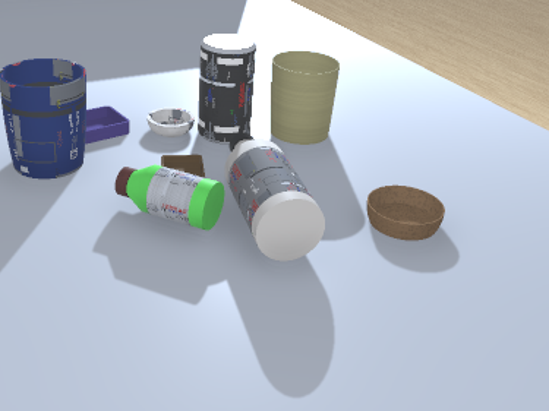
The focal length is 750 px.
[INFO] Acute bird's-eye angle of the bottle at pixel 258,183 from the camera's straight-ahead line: 19 deg
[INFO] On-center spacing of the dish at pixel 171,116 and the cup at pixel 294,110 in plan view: 16.4cm
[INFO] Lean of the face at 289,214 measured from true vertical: 0 deg
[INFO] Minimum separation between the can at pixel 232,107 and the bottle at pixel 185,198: 14.6cm
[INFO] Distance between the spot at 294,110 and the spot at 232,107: 7.8cm
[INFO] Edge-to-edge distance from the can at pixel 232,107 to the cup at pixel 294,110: 2.3cm
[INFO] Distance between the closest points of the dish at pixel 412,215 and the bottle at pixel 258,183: 6.8cm
